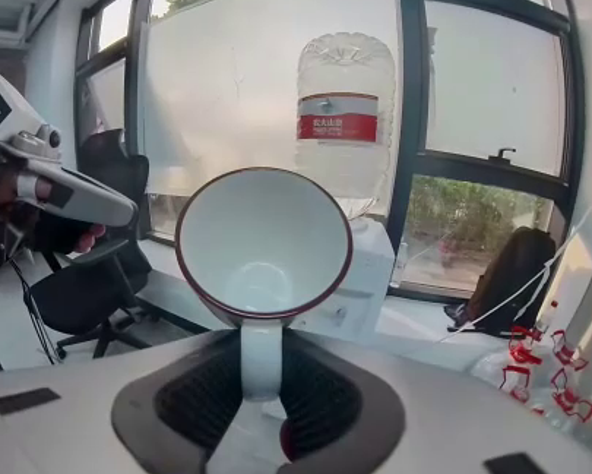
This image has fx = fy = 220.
> Which of the spot at [196, 78] and the white cup at [263, 240] is the camera farther from?
the spot at [196, 78]
> Please give distance of the white cup at [263, 240] from the spot at [410, 255]. I need it in centimeters. A rough figure will do.
roughly 118 centimeters
> dist the spot at [196, 78] to the spot at [171, 195]? I need it in centimeters. A rough figure will do.
roughly 82 centimeters
> Please identify which of the spot at [212, 101] and the spot at [380, 234] is nearest the camera.
the spot at [380, 234]
> What's the camera depth reading for the spot at [339, 294]? I need it in centimeters. A rough figure will do.
roughly 56 centimeters
